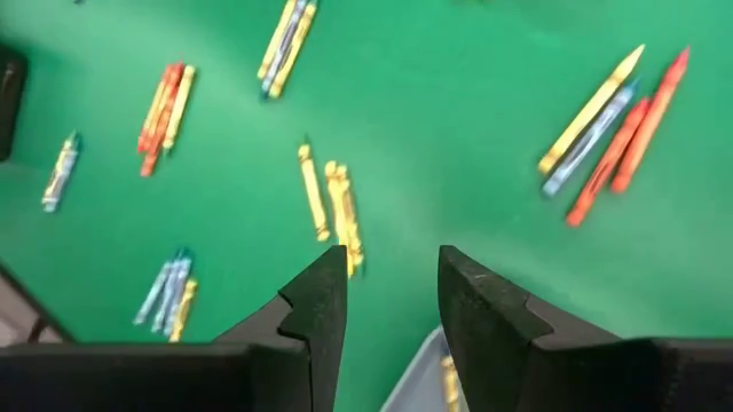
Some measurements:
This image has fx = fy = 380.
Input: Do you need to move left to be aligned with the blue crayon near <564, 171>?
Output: no
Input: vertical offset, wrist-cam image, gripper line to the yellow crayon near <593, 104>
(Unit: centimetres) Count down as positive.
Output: -3.1
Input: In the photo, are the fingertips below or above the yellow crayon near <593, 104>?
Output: below
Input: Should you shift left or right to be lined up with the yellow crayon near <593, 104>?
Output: right
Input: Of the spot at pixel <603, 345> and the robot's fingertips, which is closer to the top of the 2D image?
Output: the robot's fingertips
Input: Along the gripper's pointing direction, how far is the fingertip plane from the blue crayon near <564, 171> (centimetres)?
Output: 14.4
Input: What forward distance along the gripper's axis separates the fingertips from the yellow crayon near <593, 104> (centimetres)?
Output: 15.2
